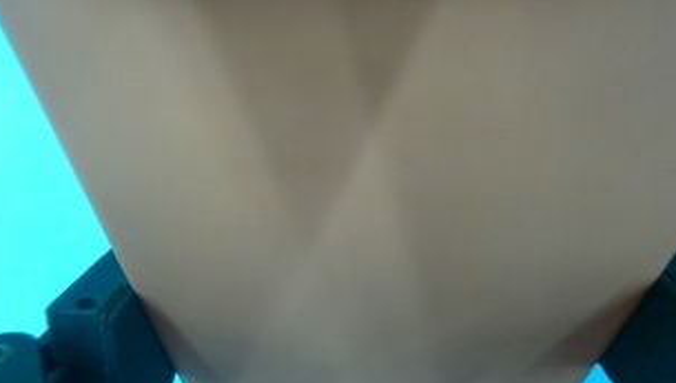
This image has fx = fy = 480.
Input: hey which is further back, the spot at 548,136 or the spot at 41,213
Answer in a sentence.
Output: It's the spot at 41,213.
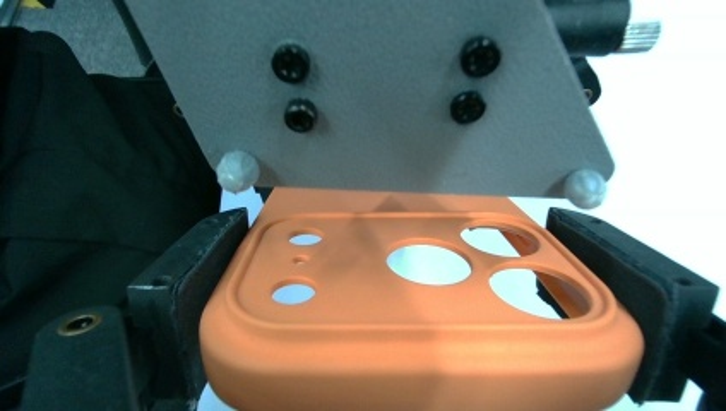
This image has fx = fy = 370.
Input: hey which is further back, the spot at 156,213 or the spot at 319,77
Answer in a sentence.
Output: It's the spot at 156,213.
